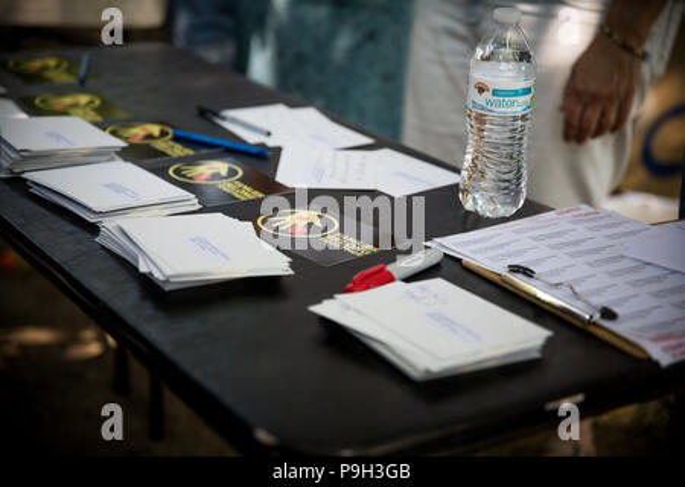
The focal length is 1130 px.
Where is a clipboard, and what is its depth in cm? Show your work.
Position in the image: (562, 314)
Opposite edges: (461, 261), (649, 358)
Apparent size = sqrt((649 - 461)**2 + (358 - 261)**2) = 212 px
Actual size ~ 16.9 cm
Depth = focal length * actual size / apparent size = 1130 * 16.9 / 212 = 90.1 cm
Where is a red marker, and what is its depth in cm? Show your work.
Position in the image: (395, 270)
Opposite edges: (344, 289), (442, 253)
Apparent size = sqrt((442 - 344)**2 + (289 - 253)**2) = 104 px
Actual size ~ 9.2 cm
Depth = focal length * actual size / apparent size = 1130 * 9.2 / 104 = 100.0 cm
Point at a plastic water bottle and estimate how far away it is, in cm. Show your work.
Position in the image: (498, 119)
Opposite edges: (490, 216), (507, 8)
Apparent size = sqrt((507 - 490)**2 + (216 - 8)**2) = 209 px
Actual size ~ 22.7 cm
Depth = focal length * actual size / apparent size = 1130 * 22.7 / 209 = 122.7 cm
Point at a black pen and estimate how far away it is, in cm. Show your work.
Position in the image: (230, 119)
Opposite edges: (198, 110), (270, 134)
Apparent size = sqrt((270 - 198)**2 + (134 - 110)**2) = 76 px
Actual size ~ 9.8 cm
Depth = focal length * actual size / apparent size = 1130 * 9.8 / 76 = 145.7 cm
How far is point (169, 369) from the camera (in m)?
0.870
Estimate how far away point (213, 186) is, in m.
1.209
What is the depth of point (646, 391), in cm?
88.5
